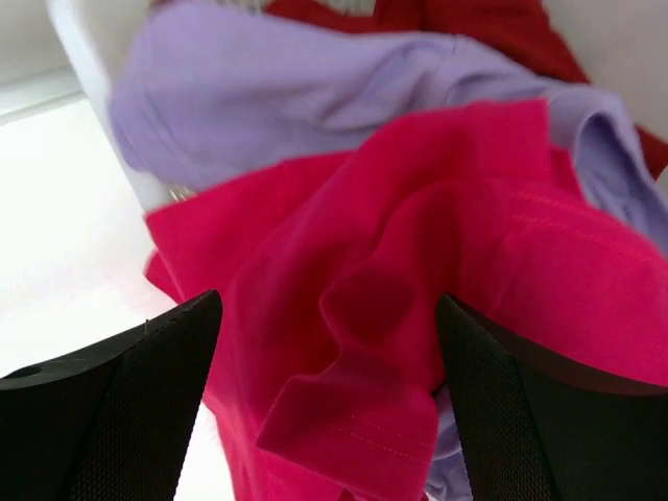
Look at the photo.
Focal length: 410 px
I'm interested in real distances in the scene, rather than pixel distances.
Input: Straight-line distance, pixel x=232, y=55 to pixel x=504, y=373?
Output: 191 millimetres.
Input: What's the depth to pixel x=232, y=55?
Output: 203 millimetres.
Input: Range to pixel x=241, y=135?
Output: 208 millimetres.
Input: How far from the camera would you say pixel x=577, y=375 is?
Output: 75 millimetres.
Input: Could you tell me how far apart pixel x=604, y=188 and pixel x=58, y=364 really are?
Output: 242 millimetres.
